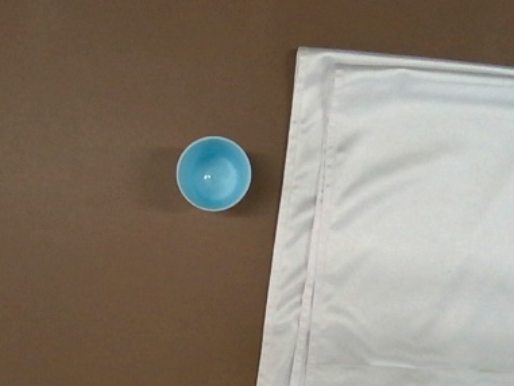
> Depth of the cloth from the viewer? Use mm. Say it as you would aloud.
six hundred thirty-one millimetres
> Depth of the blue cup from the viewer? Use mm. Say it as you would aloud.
six hundred fifteen millimetres
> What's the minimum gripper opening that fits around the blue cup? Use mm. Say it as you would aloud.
eighty-two millimetres
